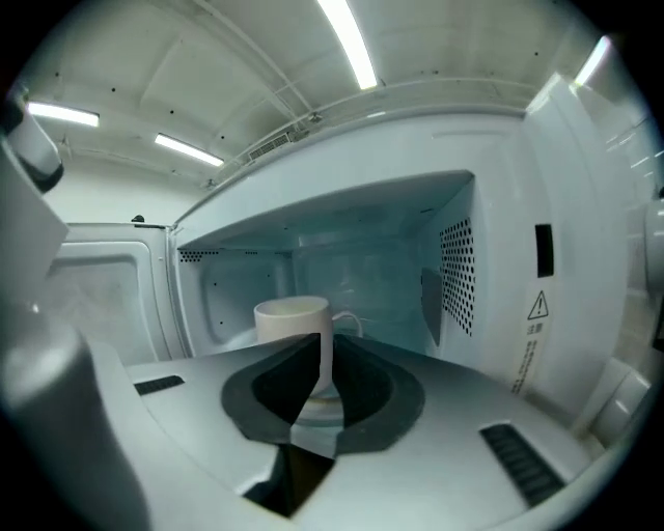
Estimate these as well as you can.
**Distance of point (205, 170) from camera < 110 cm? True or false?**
false

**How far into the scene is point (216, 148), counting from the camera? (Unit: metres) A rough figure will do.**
2.24

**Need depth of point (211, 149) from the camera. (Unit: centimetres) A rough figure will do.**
220

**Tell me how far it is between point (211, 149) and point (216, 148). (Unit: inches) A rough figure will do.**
4

